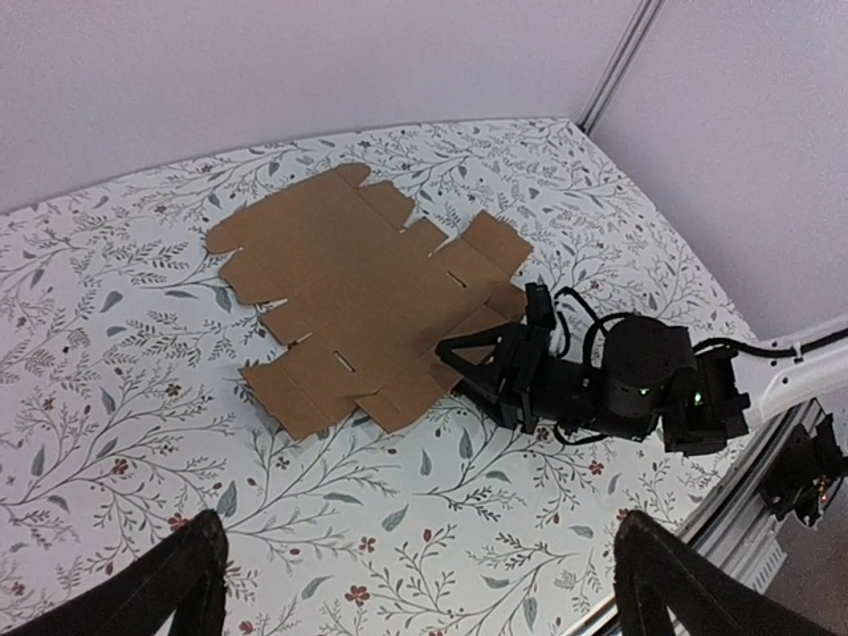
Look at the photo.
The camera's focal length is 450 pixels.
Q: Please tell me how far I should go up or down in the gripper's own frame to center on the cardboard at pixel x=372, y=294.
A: down: 10.5 cm
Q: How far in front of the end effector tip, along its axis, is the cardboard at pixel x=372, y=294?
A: roughly 39.8 cm
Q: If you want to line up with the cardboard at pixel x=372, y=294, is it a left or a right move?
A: left
